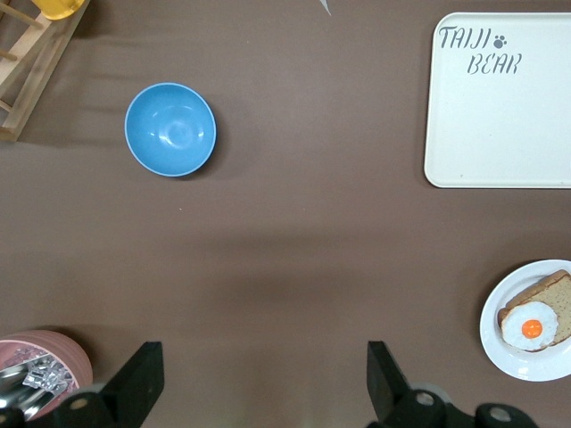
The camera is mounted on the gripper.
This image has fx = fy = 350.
Camera-to-pink container seen at [45, 371] range, in centimeters? Round it.
60
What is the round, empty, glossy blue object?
A bowl
Estimate depth: point [237, 37]. Report lengths in centimeters. Round it.
53
Depth estimate for point [380, 164], please. Report lengths in centimeters. Round it.
56
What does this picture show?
A robot gripper's two dark fingers reach over a brown surface holding a bowl, a white tray with lettering, a plate with bread and a fried egg, a pink container of shiny items and part of a wooden rack.
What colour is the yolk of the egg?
The yolk is orange.
